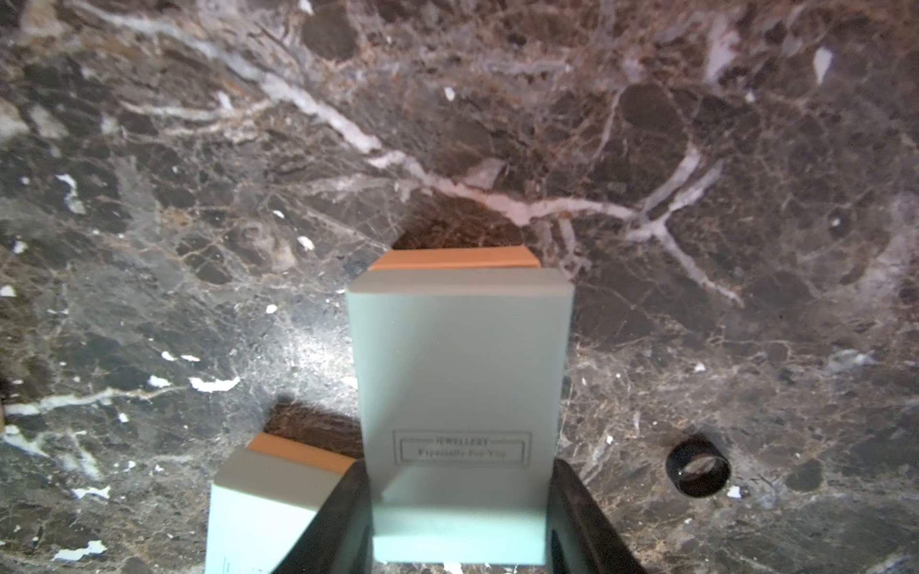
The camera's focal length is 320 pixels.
> How far does the camera sit from the mint-green lift-off lid box at 461,336 (cm)? Roughly is fine.
8
> Sighting down the gripper, is the mint-green lift-off lid box at 461,336 within 2 centimetres of that line? Return a boolean.
False
